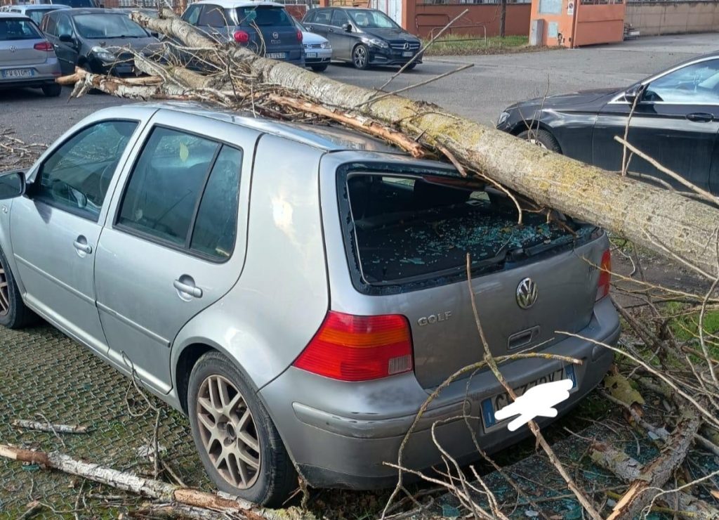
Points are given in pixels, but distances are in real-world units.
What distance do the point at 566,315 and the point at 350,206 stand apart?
1.14m

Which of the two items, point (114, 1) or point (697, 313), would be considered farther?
point (114, 1)

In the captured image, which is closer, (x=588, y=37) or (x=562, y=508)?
(x=562, y=508)

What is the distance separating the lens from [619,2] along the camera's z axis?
28828mm

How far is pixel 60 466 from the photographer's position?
11.4ft

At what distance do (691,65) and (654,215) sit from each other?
5.26 metres

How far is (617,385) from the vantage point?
390cm

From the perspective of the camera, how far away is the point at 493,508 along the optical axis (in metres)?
2.62

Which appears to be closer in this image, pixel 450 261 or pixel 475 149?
pixel 450 261

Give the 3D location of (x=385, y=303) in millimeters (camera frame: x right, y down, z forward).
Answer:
(93, 157, 2775)

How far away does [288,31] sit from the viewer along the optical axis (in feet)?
56.6

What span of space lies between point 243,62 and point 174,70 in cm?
56

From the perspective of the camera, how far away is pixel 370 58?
67.6 feet

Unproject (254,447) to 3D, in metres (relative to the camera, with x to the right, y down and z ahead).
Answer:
(-0.43, 0.76, 3.09)

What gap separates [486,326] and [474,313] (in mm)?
115

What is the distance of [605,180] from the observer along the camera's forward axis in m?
3.25

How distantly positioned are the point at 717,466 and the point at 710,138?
453 cm

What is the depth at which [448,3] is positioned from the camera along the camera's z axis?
31047mm

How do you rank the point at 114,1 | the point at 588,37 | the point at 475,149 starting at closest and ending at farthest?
1. the point at 475,149
2. the point at 588,37
3. the point at 114,1

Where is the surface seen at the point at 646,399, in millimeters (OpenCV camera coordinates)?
(1517, 737, 4039)

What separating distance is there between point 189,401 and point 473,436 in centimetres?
127

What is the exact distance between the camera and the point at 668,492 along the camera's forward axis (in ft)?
9.09

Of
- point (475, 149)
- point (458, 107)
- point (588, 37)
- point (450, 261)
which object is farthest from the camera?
point (588, 37)
